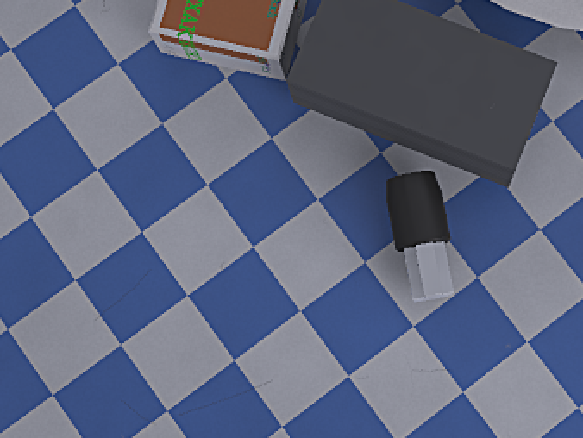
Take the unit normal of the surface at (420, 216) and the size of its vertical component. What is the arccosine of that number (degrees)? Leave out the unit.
1

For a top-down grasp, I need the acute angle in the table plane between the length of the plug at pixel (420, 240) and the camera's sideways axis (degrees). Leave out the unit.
80

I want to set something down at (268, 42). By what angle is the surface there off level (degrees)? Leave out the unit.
0

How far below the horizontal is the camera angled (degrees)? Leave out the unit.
79

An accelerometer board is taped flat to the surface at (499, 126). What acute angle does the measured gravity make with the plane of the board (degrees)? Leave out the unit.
90

